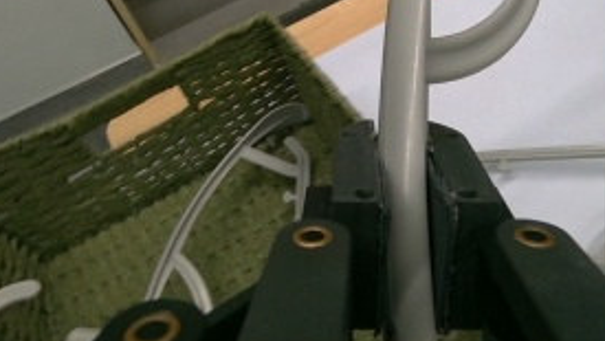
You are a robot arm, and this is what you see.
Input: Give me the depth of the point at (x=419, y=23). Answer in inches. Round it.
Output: 4 in
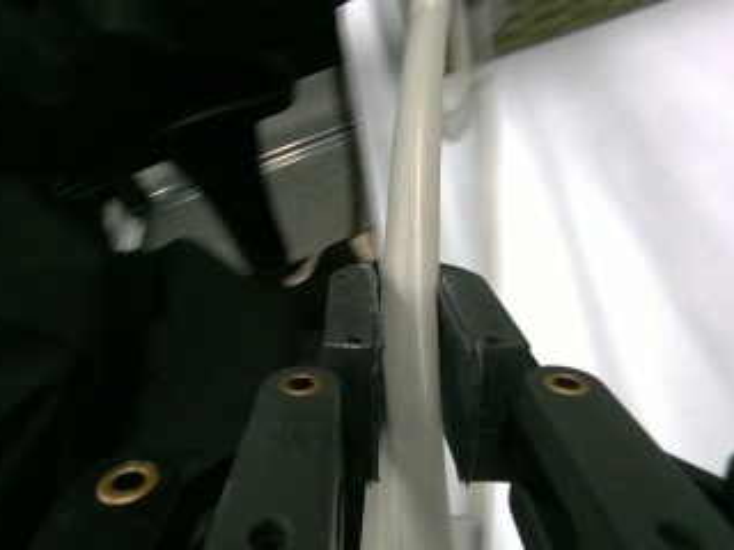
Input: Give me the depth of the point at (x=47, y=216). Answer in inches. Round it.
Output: 13 in
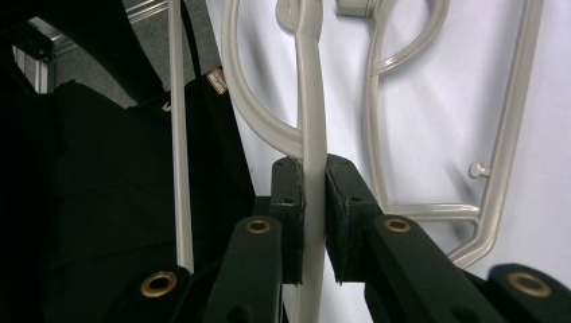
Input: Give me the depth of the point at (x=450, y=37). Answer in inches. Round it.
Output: 9 in
